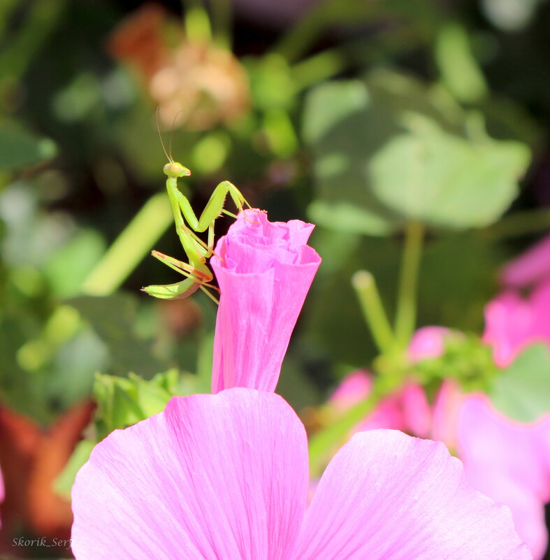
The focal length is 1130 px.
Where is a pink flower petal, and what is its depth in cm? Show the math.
Pixel: (403, 505)
Endpoints: (315, 493), (512, 524)
Size in the image = sqrt((512 - 315)^2 + (524 - 493)^2) = 199 px
True size ≈ 3.2 cm
Distance = focal length * true size / size in the image = 1130 * 3.2 / 199 = 18.2 cm
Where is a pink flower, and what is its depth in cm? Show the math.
Pixel: (258, 298)
Endpoints: (240, 386), (274, 222)
Size in the image = sqrt((274 - 240)^2 + (386 - 222)^2) = 167 px
True size ≈ 2.7 cm
Distance = focal length * true size / size in the image = 1130 * 2.7 / 167 = 18.3 cm
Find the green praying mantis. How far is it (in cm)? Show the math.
Pixel: (191, 235)
Endpoints: (182, 298), (189, 170)
Size in the image = sqrt((189 - 182)^2 + (298 - 170)^2) = 128 px
True size ≈ 2.4 cm
Distance = focal length * true size / size in the image = 1130 * 2.4 / 128 = 21.2 cm
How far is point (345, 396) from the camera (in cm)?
30.8
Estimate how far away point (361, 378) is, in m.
0.315
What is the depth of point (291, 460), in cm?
17.6
